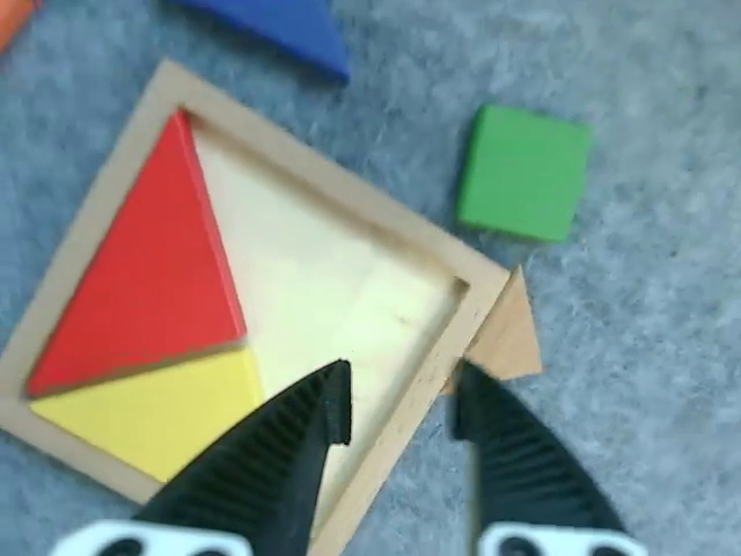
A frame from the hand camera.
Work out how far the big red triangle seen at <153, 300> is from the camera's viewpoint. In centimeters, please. Around 15.5 centimeters.
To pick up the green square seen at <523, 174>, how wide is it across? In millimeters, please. I'd say 36 millimeters.
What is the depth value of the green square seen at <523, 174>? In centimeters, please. I'd estimate 15.7 centimeters.
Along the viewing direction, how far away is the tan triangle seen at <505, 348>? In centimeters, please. Roughly 16.5 centimeters.
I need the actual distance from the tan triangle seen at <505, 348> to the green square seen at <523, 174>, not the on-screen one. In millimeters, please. About 54 millimeters.
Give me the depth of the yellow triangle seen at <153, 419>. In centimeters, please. It's about 15.9 centimeters away.
